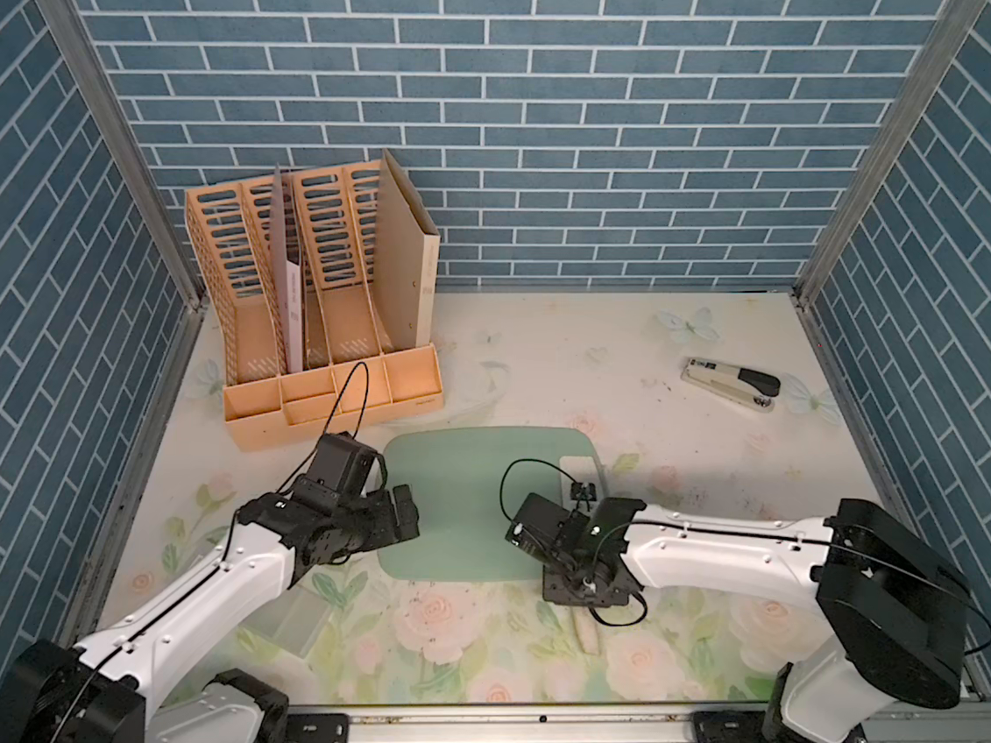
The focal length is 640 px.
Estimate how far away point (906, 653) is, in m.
0.437
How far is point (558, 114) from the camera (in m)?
0.995
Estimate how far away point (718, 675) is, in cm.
81.0
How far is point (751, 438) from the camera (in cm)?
104.1
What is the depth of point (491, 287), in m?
1.279
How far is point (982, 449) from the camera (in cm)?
84.4
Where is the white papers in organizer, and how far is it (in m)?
(288, 276), 0.861 m
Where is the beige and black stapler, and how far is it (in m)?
(754, 390), 1.051 m
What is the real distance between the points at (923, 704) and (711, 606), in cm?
41.1
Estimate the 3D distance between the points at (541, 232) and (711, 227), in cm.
30.8
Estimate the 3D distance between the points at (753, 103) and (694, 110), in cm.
8.6
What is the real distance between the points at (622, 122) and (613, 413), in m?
0.462
